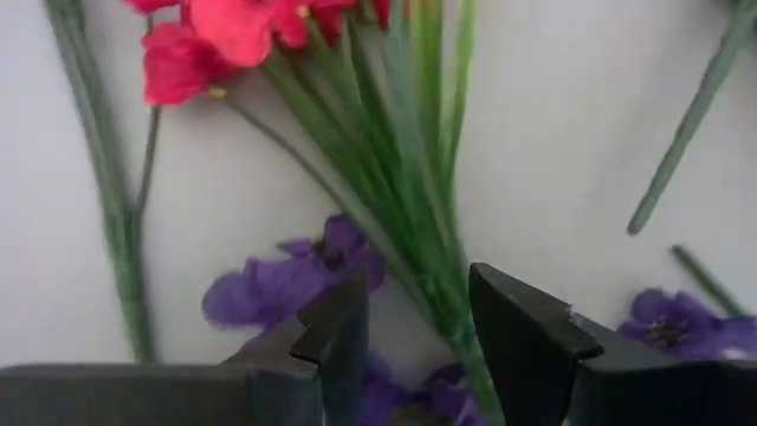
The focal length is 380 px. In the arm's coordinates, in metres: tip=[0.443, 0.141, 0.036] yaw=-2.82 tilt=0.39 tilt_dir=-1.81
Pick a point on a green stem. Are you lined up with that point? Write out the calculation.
Green stem: pixel (711, 284)
Going straight down, the gripper lands at: (392, 268)
Offset right in the image ≈ 0.137 m
Offset up in the image ≈ -0.011 m
Image right, in the arm's axes = (cos(yaw), sin(yaw)) = (cos(-2.82), sin(-2.82)) = (-0.949, -0.316)
Image up, in the arm's axes = (-sin(yaw), cos(yaw)) = (0.316, -0.949)
Move = offset right × image right + offset up × image up = 0.137 × (-0.949, -0.316) + (-0.011) × (0.316, -0.949) = (-0.133, -0.033) m
Goal = tip + move = (0.443, 0.141) + (-0.133, -0.033) = (0.310, 0.108) m
Distance to move = √((-0.133)² + (-0.033)²) = 0.137 m
Lined up (within 0.02 m)? 0.137 ≥ 0.02, so no
